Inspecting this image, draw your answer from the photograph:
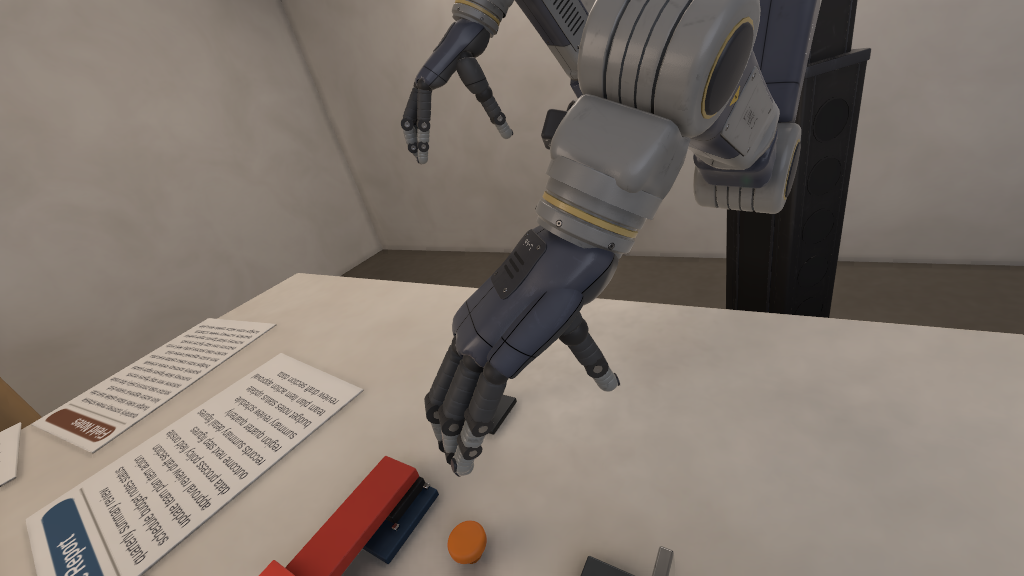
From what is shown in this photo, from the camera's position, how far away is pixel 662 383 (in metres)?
0.525

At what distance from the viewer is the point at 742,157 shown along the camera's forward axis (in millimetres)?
334

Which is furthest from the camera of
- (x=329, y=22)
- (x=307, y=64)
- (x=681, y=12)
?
(x=307, y=64)

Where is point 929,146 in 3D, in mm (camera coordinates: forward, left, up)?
(1596, -1596, 541)

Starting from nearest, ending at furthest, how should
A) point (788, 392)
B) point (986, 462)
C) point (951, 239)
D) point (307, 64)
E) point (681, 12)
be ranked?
1. point (681, 12)
2. point (986, 462)
3. point (788, 392)
4. point (951, 239)
5. point (307, 64)

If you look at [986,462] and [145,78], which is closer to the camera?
[986,462]

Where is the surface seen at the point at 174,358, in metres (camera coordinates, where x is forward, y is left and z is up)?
(0.911, 0.736, -0.154)

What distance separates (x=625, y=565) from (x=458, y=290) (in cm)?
61.7

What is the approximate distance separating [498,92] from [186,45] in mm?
1807

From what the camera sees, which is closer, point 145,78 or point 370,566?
point 370,566

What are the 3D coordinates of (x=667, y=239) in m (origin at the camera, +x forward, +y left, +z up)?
(2.310, -0.860, 0.268)

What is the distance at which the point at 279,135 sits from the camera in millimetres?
2854

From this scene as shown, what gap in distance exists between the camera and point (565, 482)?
1.431 feet

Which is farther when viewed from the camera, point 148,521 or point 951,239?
point 951,239

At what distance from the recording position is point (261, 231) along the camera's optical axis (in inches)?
110.14

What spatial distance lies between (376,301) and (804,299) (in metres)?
0.863

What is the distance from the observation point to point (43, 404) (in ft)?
6.604

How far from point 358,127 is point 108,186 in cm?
146.2

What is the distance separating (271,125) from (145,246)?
1.080m

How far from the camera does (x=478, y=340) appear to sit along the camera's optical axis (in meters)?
0.234

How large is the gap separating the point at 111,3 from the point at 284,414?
2770 mm

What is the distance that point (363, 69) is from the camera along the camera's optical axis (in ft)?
9.025

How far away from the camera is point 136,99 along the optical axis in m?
2.222
